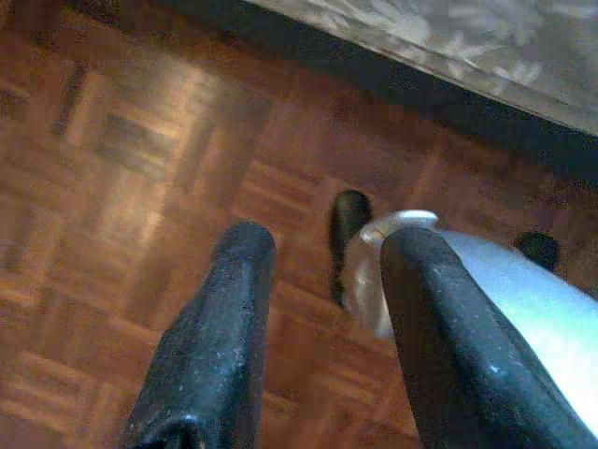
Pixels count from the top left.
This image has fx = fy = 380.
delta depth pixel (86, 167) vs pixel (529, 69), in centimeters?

27.7 cm

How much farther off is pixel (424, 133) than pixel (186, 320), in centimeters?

57.4 cm

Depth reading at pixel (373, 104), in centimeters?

62.9 cm

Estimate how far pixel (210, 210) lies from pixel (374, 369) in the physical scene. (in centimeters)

40.9 cm

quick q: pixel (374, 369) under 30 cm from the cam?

no

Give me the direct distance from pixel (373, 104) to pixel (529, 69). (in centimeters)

28.9 cm

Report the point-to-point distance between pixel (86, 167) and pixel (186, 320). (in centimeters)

67.8 cm

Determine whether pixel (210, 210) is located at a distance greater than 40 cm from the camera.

yes

